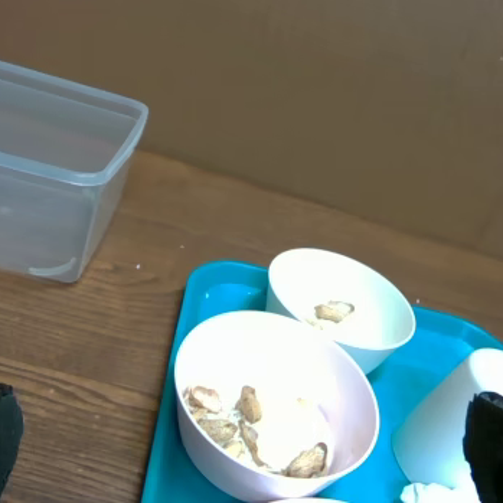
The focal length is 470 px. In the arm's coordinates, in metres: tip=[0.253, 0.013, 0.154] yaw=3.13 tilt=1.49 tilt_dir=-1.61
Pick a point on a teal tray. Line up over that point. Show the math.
Teal tray: at (225, 287)
Going straight down, the gripper lands: below the image
Offset right in the image ≈ 0.033 m
Offset up in the image ≈ 0.264 m
Image right, in the arm's axes = (cos(yaw), sin(yaw)) = (cos(3.13), sin(3.13)) = (-1.000, 0.012)
Image up, in the arm's axes = (-sin(yaw), cos(yaw)) = (-0.012, -1.000)
Move = offset right × image right + offset up × image up = 0.033 × (-1.000, 0.012) + 0.264 × (-0.012, -1.000) = (-0.036, -0.264) m
Target = tip + move = (0.253, 0.013) + (-0.036, -0.264) = (0.217, -0.251) m
Distance to move = √((-0.036)² + (-0.264)²) = 0.266 m
Lined up already (within 0.02 m)? 0.266 ≥ 0.02, so no
